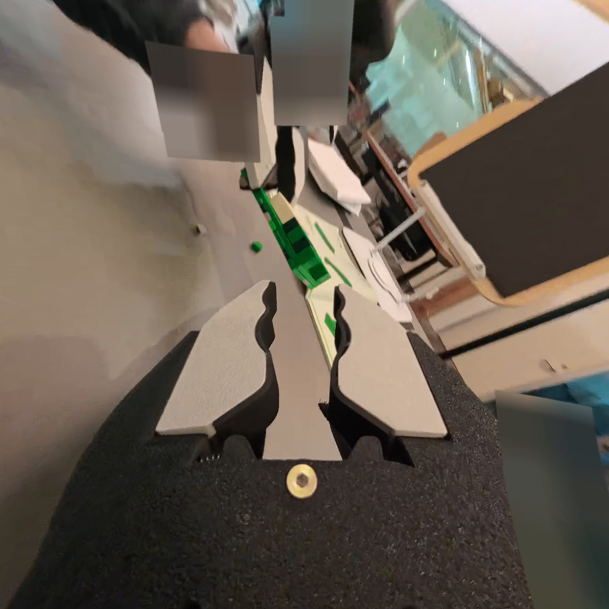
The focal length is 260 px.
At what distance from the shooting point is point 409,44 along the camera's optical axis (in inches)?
167.70

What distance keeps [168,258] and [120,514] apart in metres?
0.182

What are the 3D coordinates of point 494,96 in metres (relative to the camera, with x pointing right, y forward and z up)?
(2.575, 3.471, 2.820)

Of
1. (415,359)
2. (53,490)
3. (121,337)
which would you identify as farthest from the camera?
(121,337)

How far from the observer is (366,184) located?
2638mm

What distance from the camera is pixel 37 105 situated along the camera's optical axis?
7.09 inches

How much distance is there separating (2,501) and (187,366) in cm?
9.3

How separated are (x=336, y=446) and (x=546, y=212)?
489mm

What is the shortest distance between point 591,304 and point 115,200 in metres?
1.655

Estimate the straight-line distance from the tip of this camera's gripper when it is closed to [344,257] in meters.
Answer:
0.347

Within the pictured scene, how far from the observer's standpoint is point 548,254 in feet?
1.308

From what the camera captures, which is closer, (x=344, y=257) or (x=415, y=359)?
(x=415, y=359)

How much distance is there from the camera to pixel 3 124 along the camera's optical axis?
0.157m

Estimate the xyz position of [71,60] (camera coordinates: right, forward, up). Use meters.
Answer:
(-0.204, 0.224, 0.214)

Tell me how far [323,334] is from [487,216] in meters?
0.379

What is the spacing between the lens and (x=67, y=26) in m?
0.240

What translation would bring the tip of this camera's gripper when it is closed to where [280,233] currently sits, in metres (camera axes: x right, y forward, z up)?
(-0.015, 0.014, 0.034)

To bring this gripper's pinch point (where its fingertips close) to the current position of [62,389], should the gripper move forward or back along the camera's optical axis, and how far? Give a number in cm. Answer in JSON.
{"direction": "back", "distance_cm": 2.4}

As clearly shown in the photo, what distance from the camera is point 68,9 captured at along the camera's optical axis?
0.614 ft

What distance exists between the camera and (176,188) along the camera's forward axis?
242 mm

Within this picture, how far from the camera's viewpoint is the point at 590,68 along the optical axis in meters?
2.813

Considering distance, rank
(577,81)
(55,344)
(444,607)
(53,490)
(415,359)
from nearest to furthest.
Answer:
1. (444,607)
2. (415,359)
3. (53,490)
4. (55,344)
5. (577,81)

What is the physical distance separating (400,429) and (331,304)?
0.931 feet

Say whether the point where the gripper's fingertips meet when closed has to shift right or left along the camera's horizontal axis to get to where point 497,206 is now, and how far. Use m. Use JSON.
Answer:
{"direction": "right", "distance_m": 0.331}

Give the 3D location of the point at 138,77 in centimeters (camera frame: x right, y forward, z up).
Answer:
(-18.5, 28.3, 25.2)

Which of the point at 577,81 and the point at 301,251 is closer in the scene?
the point at 301,251

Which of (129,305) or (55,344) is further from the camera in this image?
(129,305)
